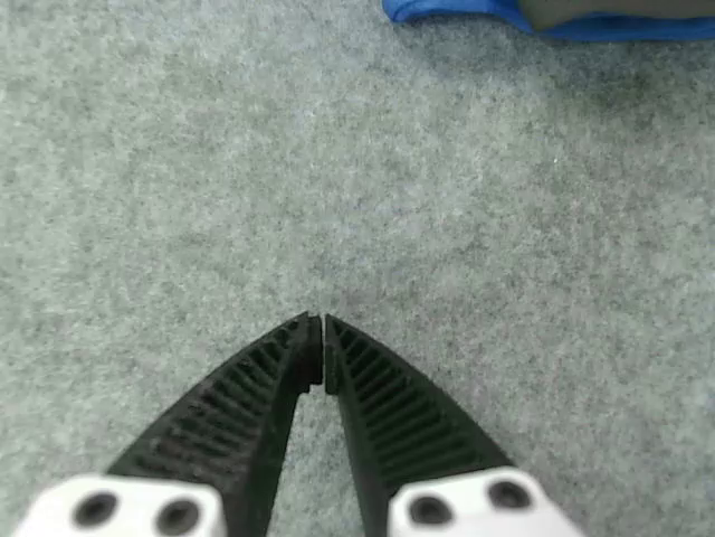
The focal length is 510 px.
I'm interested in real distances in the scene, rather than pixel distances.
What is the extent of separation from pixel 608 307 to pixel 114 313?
0.440 feet

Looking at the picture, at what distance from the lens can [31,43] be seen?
0.14 m

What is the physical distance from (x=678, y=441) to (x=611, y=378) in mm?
25

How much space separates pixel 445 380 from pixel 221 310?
6.3 cm

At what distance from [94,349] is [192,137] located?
62 millimetres

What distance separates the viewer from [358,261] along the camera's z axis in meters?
0.14

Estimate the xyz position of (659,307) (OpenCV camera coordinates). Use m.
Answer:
(0.086, 0.012, 0.142)

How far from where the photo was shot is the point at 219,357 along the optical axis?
135mm

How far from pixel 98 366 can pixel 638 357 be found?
14.6 cm

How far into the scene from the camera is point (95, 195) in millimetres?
137

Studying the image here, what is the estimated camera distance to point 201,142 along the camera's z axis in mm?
140

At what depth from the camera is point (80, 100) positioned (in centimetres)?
13.9

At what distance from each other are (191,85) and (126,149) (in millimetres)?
25

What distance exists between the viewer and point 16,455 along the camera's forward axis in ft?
0.43

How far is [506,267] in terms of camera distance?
141 mm

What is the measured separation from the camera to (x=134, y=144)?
0.14 meters

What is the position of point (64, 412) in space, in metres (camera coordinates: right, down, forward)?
(-0.075, 0.039, 0.133)

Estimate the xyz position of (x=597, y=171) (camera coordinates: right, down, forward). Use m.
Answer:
(0.070, -0.026, 0.144)
